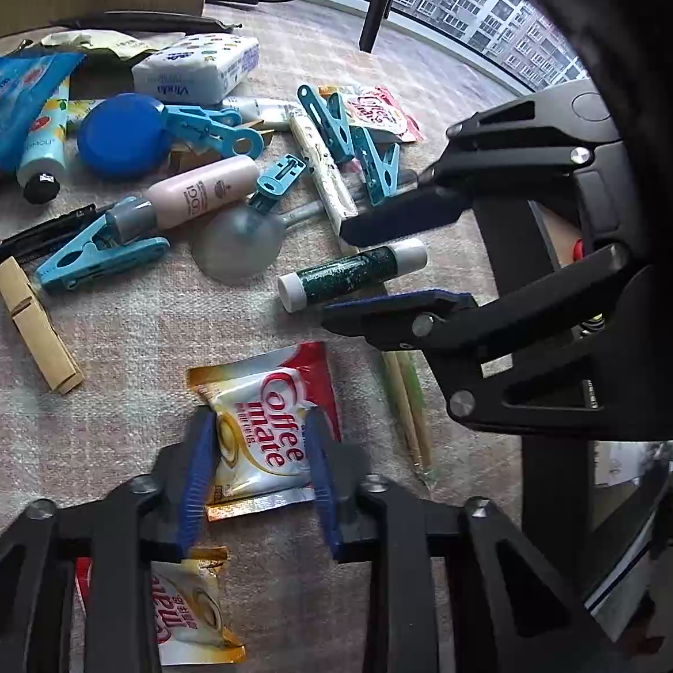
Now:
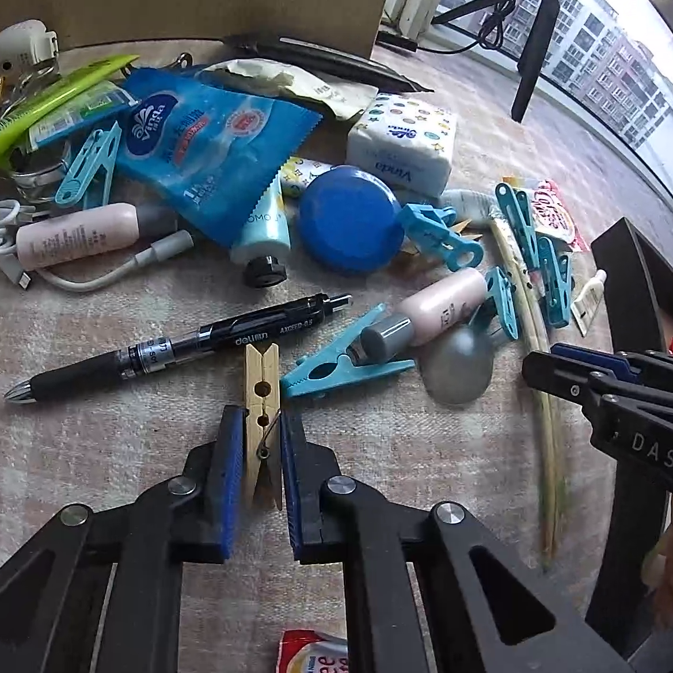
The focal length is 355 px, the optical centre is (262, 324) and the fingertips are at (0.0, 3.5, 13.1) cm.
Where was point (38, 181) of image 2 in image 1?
out of view
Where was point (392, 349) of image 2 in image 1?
[127, 228]
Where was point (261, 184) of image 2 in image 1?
[33, 118]
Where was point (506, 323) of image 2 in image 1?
[273, 192]
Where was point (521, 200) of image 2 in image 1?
[333, 100]
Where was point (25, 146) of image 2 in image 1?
out of view
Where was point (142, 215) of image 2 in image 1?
out of view
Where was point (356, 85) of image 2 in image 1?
[167, 35]
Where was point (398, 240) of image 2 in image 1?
[167, 141]
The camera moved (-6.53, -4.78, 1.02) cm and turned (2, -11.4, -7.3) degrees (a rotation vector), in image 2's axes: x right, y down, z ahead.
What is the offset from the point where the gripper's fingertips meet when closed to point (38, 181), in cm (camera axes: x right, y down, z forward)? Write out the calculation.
Same point in image 1: out of view, so can't triangulate
Estimated depth ~ 12.6 cm
Right of the camera ~ -10.0 cm
Down from the camera ~ -6.4 cm
Offset = (right, down, depth) - fingertips = (-10.0, -6.4, 12.6) - (0.0, 3.5, 13.1) = (-10.0, -9.9, -0.5) cm
Between the fingers? no
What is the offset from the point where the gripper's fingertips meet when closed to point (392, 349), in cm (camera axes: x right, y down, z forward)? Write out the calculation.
Same point in image 1: (127, 228)
Lens distortion: too large to triangulate
Estimated depth ~ 12.4 cm
Right of the camera ~ 4.8 cm
Down from the camera ~ 0.9 cm
Offset = (right, down, depth) - fingertips = (4.8, 0.9, 12.4) - (0.0, 3.5, 13.1) = (4.8, -2.6, -0.7) cm
Between the fingers? no
